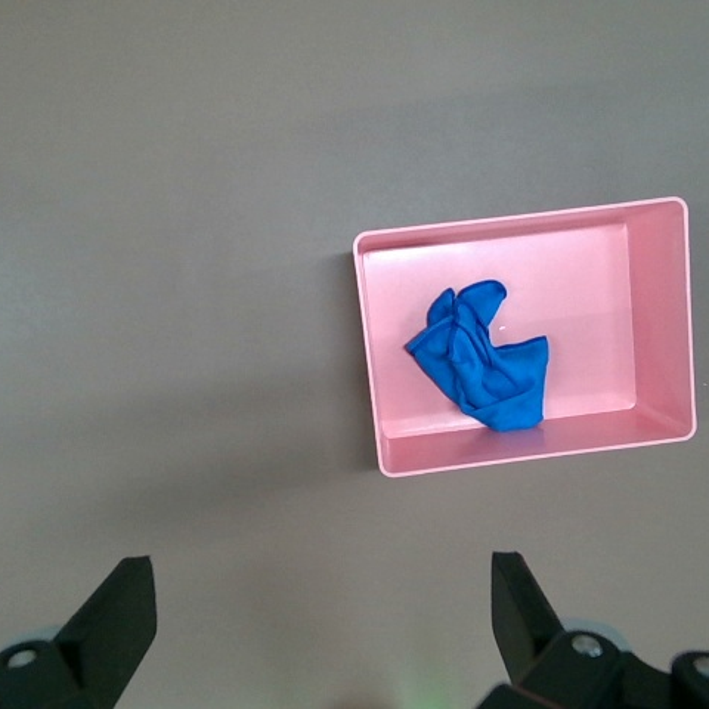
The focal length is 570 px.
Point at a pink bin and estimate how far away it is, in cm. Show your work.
Position in the image: (596, 276)
Endpoints: (366, 355), (691, 319)
Apparent size = sqrt((691 - 366)^2 + (355 - 319)^2) = 327 px
Physical size: about 32.7 cm
Distance = focal length * physical size / apparent size = 570 * 32.7 / 327 = 57.0 cm
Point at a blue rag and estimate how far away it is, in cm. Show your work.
Position in the image: (494, 383)
Endpoints: (437, 299), (542, 415)
Apparent size = sqrt((542 - 437)^2 + (415 - 299)^2) = 156 px
Physical size: about 17.2 cm
Distance = focal length * physical size / apparent size = 570 * 17.2 / 156 = 62.8 cm
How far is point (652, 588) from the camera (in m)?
0.687
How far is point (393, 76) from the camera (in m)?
0.599
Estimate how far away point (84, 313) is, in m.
0.631
